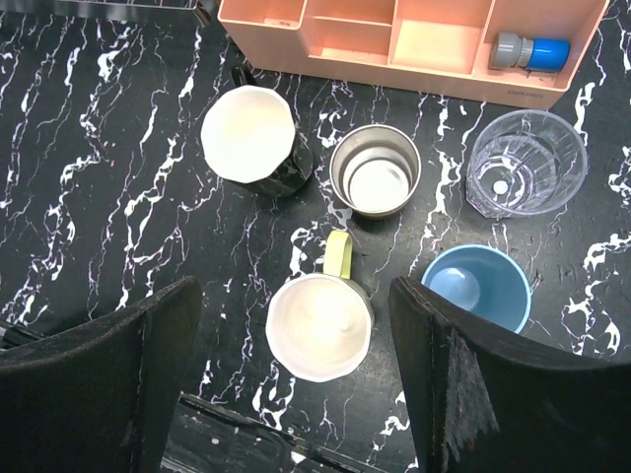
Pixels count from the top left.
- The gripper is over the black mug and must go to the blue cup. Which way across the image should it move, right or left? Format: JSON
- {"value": "right"}
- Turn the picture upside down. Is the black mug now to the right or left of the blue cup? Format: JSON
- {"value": "right"}
